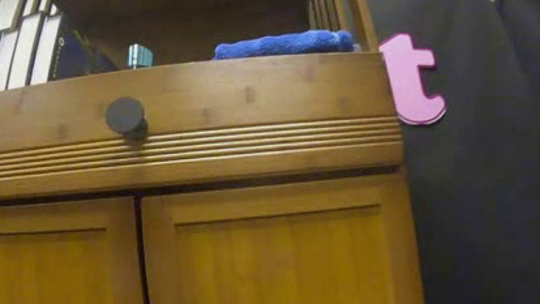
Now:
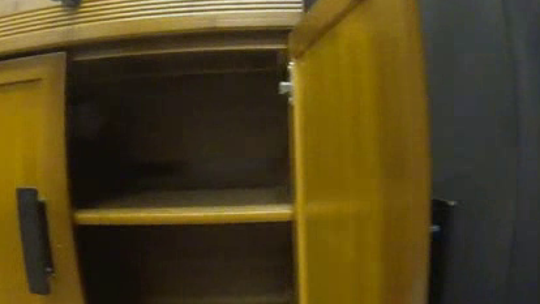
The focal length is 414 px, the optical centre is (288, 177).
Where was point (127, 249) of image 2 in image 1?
out of view
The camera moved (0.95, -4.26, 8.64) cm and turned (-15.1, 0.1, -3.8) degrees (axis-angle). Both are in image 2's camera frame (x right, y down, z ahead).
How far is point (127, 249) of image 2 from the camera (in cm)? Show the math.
In image 1: out of view, so can't triangulate
Estimated depth ≈ 82.0 cm
